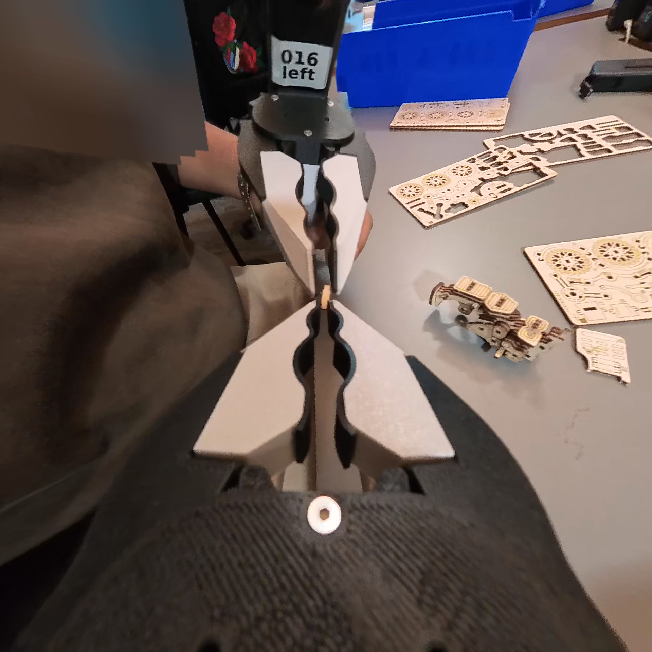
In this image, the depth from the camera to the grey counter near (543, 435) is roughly 17.6cm.
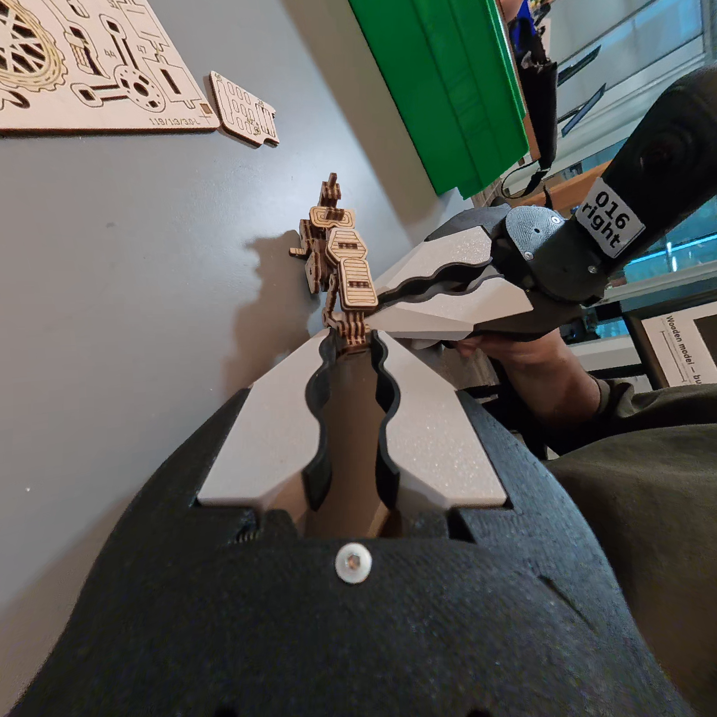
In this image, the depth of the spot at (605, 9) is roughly 415.8cm.
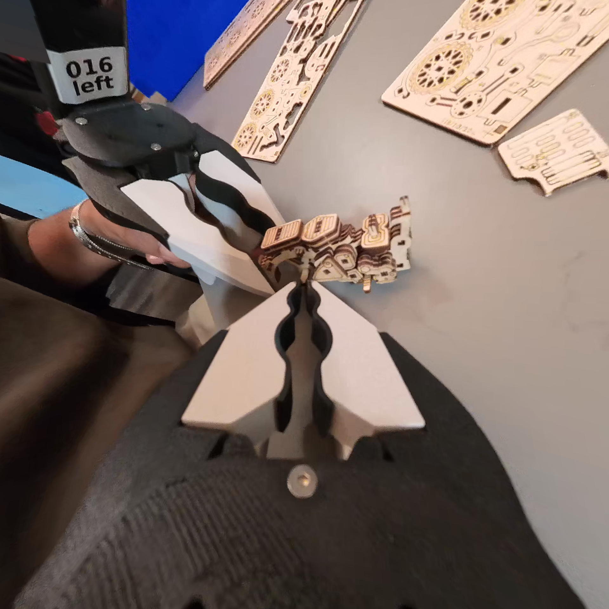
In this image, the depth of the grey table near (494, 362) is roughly 10.5cm.
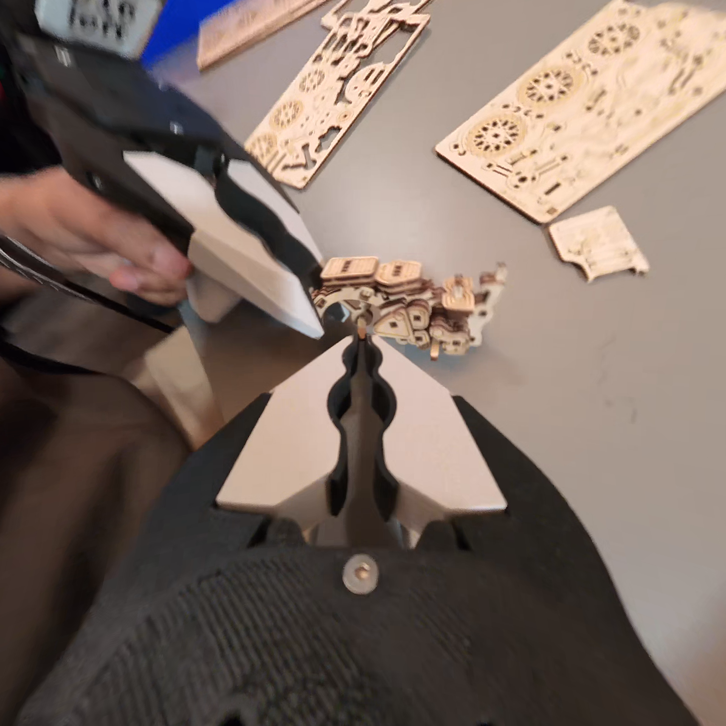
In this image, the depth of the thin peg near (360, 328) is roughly 13.4cm.
